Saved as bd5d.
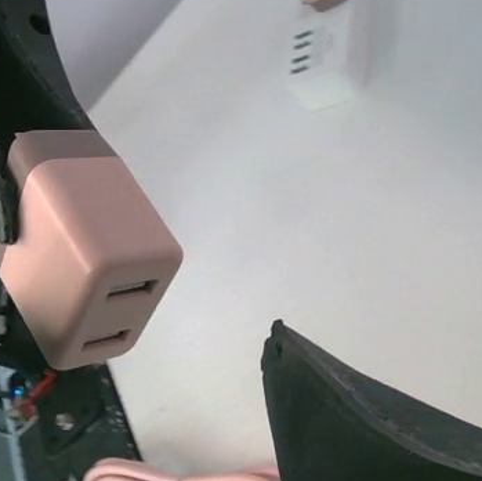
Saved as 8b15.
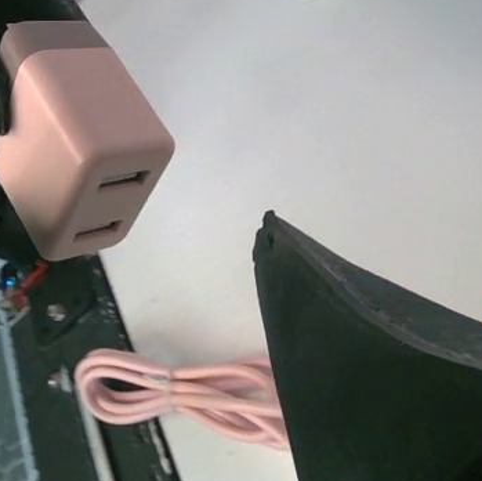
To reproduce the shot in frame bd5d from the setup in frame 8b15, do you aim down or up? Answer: up
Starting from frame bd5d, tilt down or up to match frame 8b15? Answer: down
